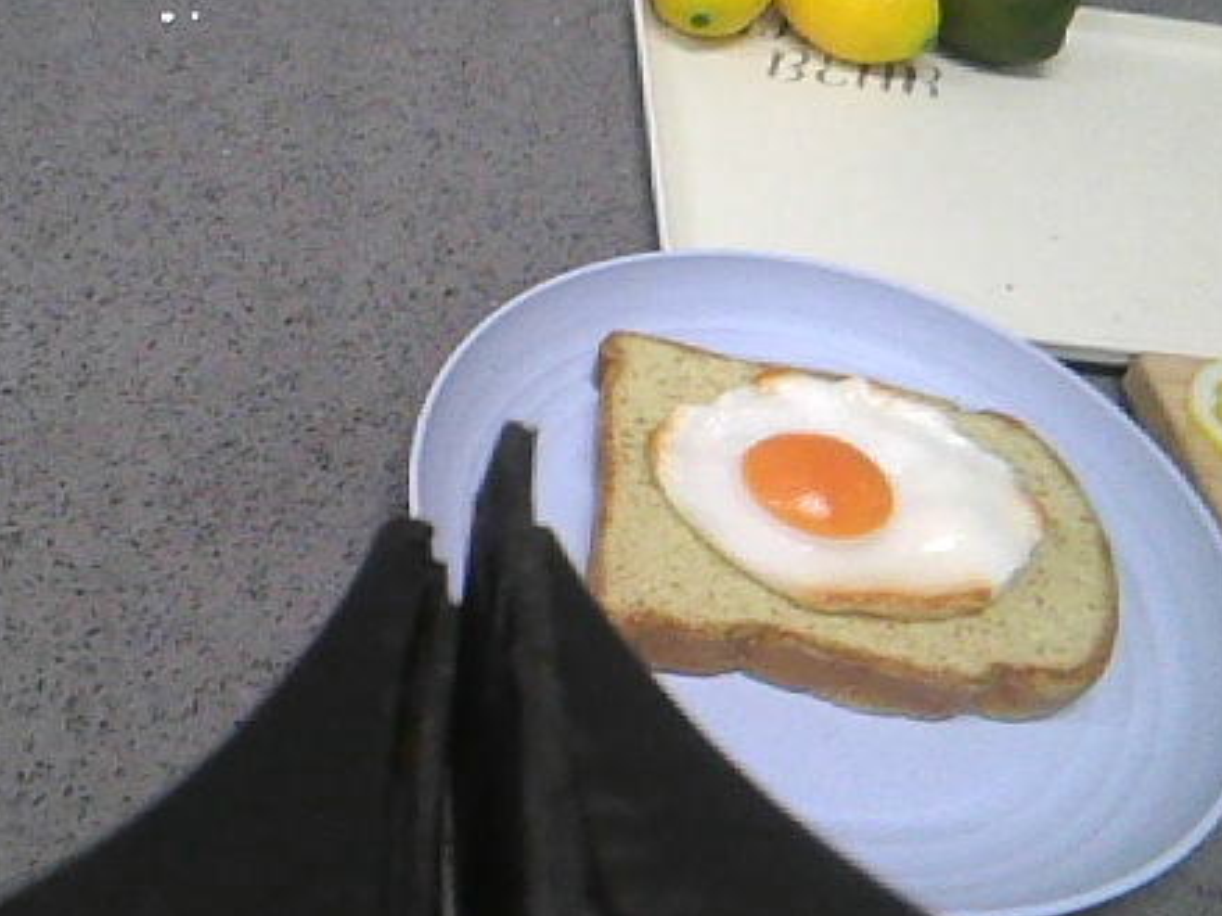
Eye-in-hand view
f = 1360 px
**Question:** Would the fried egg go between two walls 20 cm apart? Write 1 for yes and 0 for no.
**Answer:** 1

